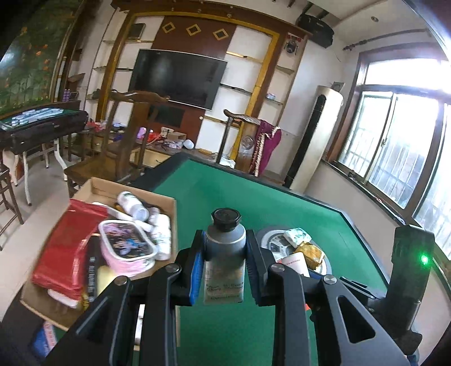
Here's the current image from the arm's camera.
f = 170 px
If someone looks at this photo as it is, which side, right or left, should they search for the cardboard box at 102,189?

Left.

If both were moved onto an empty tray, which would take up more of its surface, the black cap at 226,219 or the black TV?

The black TV.

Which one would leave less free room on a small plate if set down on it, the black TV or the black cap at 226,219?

The black TV.

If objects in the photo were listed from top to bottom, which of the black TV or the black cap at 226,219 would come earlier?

The black TV.

